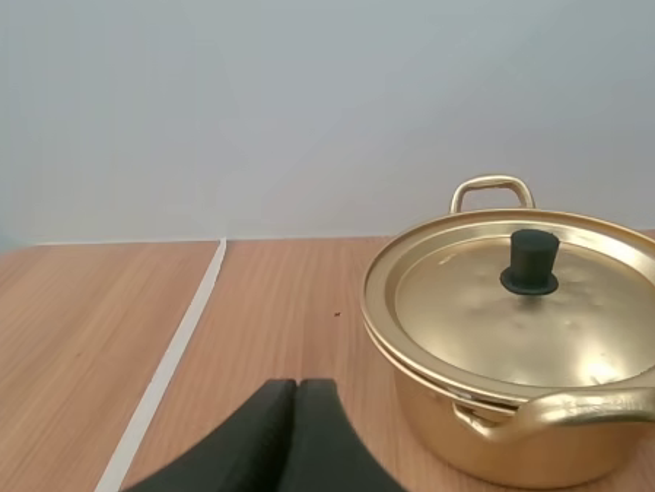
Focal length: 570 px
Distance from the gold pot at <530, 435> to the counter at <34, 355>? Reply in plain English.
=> Looks like 330 mm.
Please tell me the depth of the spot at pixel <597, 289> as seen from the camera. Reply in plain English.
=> Maybe 269 mm.
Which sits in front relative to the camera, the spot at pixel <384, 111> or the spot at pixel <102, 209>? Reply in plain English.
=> The spot at pixel <384, 111> is closer.
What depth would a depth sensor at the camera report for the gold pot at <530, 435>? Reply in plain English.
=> Looks like 198 mm.
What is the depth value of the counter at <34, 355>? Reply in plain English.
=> 388 mm from the camera.
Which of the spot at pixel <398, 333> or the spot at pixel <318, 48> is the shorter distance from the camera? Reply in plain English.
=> The spot at pixel <398, 333> is closest.
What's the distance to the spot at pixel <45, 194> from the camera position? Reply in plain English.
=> 515 mm.
